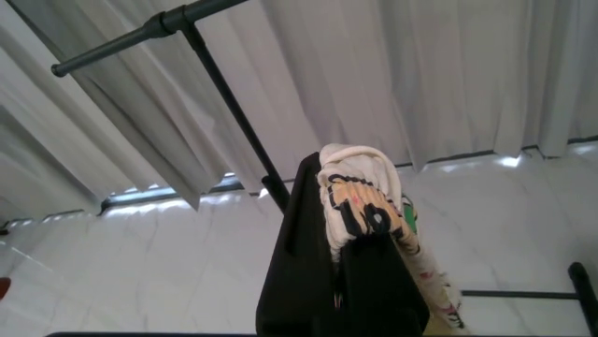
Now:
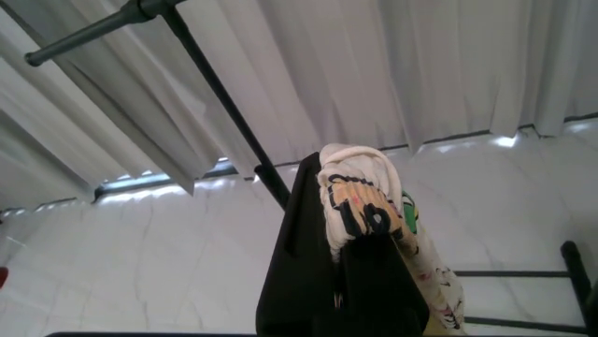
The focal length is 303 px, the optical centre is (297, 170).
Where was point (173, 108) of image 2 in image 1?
[182, 123]
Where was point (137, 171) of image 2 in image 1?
[144, 185]
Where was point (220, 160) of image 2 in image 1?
[226, 175]
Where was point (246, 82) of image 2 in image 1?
[254, 100]
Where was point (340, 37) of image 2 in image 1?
[346, 58]
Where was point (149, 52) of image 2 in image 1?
[162, 69]
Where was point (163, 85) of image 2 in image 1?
[174, 101]
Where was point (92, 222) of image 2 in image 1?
[96, 234]
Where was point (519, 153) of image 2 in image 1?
[523, 174]
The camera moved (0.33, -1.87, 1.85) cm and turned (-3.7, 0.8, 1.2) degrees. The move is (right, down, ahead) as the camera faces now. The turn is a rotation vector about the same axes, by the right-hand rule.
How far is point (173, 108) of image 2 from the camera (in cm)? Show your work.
Match in image 1: (182, 123)
Lens distortion: small
Corrected for the turn = (182, 123) rotated by (3.7, -0.8, -1.2) degrees = (175, 105)
Parallax in y = 105 - 108 = -3 px, too small to triangulate
Depth: about 155.4 cm
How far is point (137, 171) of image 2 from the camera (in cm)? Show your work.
Match in image 1: (144, 185)
Lens distortion: small
Corrected for the turn = (144, 185) rotated by (3.7, -0.8, -1.2) degrees = (139, 169)
Parallax in x = 139 - 137 = 2 px, too small to triangulate
Depth: about 216.6 cm
